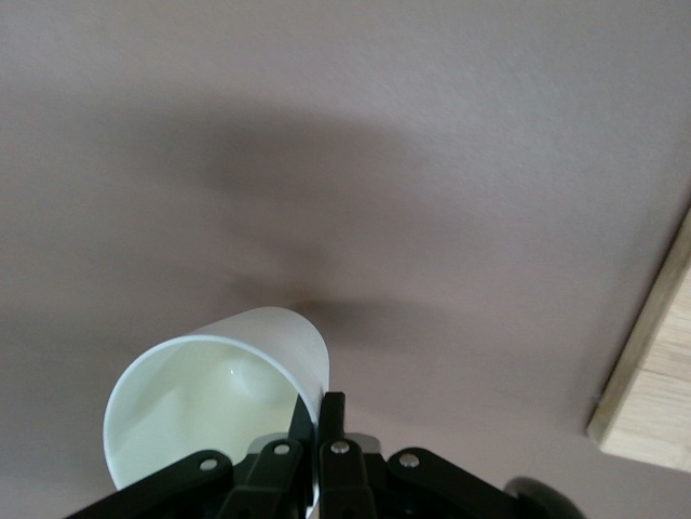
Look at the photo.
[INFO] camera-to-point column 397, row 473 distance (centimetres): 10.5
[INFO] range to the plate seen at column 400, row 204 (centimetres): no plate in this image
